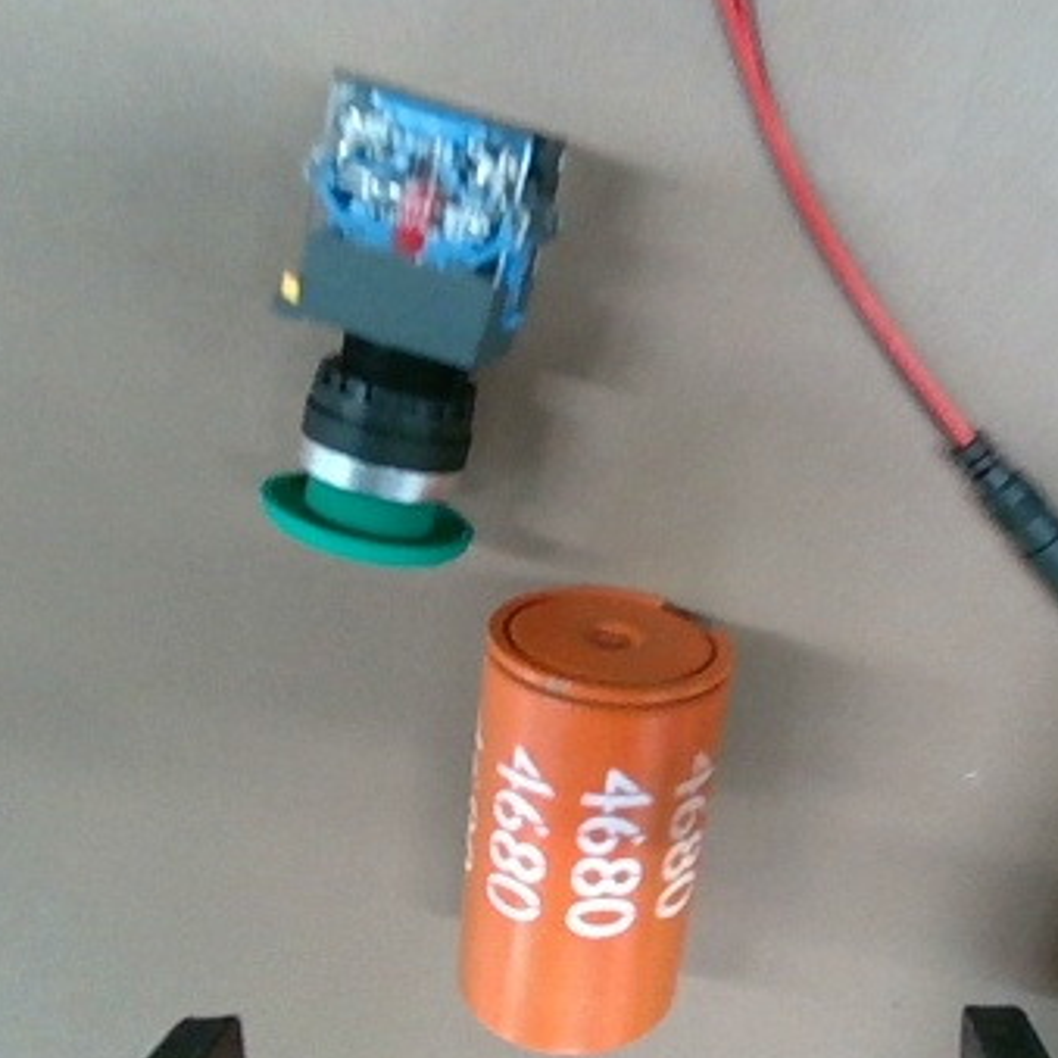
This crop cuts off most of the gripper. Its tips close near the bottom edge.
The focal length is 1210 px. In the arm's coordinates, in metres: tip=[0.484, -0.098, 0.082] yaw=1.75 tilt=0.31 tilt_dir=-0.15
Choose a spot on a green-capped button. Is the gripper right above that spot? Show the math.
Green-capped button: at (407, 323)
Going straight down, the gripper lands at: (660, 813)
Error right in the picture ≈ -0.042 m
Error up in the picture ≈ 0.085 m
Picture right, in the arm's axes = (cos(yaw), sin(yaw)) = (cos(1.75), sin(1.75)) = (-0.178, 0.984)
Picture up, in the arm's axes = (-sin(yaw), cos(yaw)) = (-0.984, -0.178)
Move = error right × picture right + error up × picture up = -0.042 × (-0.178, 0.984) + 0.085 × (-0.984, -0.178) = (-0.076, -0.056) m
New position = tip + move = (0.484, -0.098) + (-0.076, -0.056) = (0.408, -0.154) m
Distance to move = √((-0.076)² + (-0.056)²) = 0.094 m
Lined up (within 0.02 m)? 0.094 ≥ 0.02, so no
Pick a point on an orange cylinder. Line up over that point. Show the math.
Orange cylinder: at (594, 828)
Going straight down, the gripper lands at: (660, 813)
Error right in the picture ≈ -0.012 m
Error up in the picture ≈ -0.002 m
Picture right, in the arm's axes = (cos(yaw), sin(yaw)) = (cos(1.75), sin(1.75)) = (-0.178, 0.984)
Picture up, in the arm's axes = (-sin(yaw), cos(yaw)) = (-0.984, -0.178)
Move = error right × picture right + error up × picture up = -0.012 × (-0.178, 0.984) + (-0.002) × (-0.984, -0.178) = (0.004, -0.011) m
New position = tip + move = (0.484, -0.098) + (0.004, -0.011) = (0.488, -0.109) m
Distance to move = √(0.004² + (-0.011)²) = 0.012 m
Already lined up (within 0.02 m)? 0.012 < 0.02, so yes
